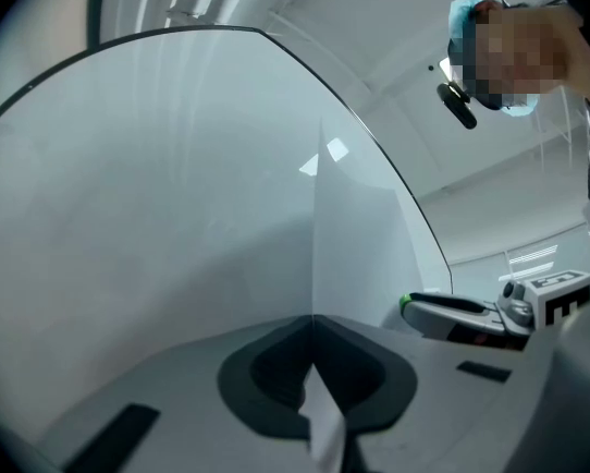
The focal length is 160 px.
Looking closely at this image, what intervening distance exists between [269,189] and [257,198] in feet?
0.058

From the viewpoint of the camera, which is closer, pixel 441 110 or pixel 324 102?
pixel 324 102

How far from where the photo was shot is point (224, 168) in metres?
0.132

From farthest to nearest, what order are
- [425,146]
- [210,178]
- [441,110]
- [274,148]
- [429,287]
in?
[425,146]
[441,110]
[429,287]
[274,148]
[210,178]

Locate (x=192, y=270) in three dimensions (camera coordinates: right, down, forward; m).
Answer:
(-0.068, 0.023, 0.100)

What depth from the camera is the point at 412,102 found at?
1219 millimetres

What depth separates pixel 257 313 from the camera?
0.116 m

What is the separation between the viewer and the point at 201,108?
0.133m

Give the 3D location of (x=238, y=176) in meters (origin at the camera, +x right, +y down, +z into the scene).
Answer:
(-0.050, -0.053, 0.138)

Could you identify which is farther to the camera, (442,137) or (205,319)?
(442,137)

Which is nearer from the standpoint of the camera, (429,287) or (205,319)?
(205,319)

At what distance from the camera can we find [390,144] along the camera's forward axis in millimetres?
1722

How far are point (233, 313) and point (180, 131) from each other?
0.157 meters

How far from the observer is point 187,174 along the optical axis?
113 mm

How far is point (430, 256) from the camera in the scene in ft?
1.352

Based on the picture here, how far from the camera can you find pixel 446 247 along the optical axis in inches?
67.20

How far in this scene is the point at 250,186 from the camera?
0.141 meters

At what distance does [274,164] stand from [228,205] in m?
0.071

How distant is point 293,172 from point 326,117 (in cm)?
18.2

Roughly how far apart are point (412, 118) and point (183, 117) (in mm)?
2242

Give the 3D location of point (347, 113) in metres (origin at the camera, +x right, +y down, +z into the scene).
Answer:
(0.120, -0.293, 0.325)

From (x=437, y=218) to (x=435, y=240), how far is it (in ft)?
7.269

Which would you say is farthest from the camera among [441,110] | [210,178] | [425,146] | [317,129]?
[425,146]
